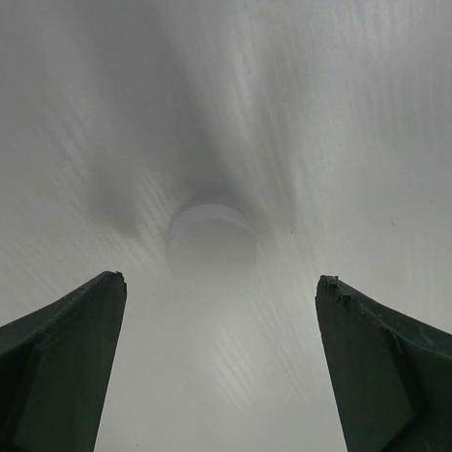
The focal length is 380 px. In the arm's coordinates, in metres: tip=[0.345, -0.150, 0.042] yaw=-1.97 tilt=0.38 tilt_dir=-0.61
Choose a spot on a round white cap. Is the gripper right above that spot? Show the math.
Round white cap: at (210, 239)
Where the gripper would land: (215, 248)
Offset right in the image ≈ -0.002 m
Offset up in the image ≈ 0.005 m
Image right, in the arm's axes = (cos(yaw), sin(yaw)) = (cos(-1.97), sin(-1.97)) = (-0.389, -0.921)
Image up, in the arm's axes = (-sin(yaw), cos(yaw)) = (0.921, -0.389)
Move = offset right × image right + offset up × image up = -0.002 × (-0.389, -0.921) + 0.005 × (0.921, -0.389) = (0.005, 0.000) m
Goal = tip + move = (0.345, -0.150) + (0.005, 0.000) = (0.350, -0.150) m
Distance to move = √(0.005² + 0.000²) = 0.005 m
Lined up (within 0.02 m)? 0.005 < 0.02, so yes
